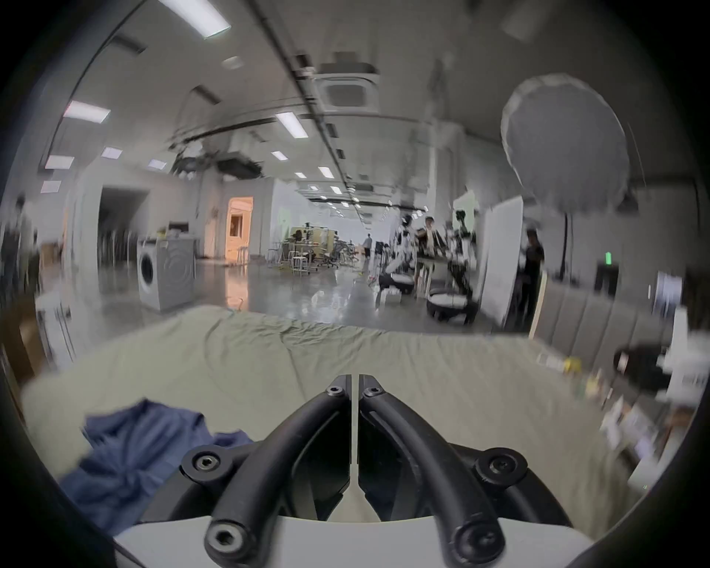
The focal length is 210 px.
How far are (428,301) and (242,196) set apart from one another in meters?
6.920

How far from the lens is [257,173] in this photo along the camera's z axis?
611.3 cm

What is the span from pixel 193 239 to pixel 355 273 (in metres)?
4.444

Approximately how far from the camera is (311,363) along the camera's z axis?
2.095 ft

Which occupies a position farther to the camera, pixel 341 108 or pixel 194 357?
pixel 341 108

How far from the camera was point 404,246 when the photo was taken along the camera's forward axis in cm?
392.6

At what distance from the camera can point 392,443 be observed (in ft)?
0.201

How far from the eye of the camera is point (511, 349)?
80.5cm

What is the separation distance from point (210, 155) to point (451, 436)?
8.251 meters

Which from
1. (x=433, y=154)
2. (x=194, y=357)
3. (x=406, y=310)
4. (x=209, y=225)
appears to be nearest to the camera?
(x=194, y=357)

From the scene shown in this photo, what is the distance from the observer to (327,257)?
21.631 feet

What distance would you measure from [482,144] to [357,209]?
4893mm

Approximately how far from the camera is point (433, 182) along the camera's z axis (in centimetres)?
547.1

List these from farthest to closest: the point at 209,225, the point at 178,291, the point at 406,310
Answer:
the point at 209,225 → the point at 406,310 → the point at 178,291

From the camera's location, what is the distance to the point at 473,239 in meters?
2.460

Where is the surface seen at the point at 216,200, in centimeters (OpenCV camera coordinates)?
(-491.8, -301.5, 606.2)

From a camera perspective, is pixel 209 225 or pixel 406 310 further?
pixel 209 225

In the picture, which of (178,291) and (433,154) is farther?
(433,154)

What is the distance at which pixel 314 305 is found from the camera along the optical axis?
9.882 ft

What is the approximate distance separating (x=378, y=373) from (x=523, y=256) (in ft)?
13.932

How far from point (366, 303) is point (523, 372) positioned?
2.728 m

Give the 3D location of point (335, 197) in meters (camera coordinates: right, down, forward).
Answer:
(-0.683, -3.053, 6.910)

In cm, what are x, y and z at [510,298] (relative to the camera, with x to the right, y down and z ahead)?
(204.0, 18.5, 228.2)
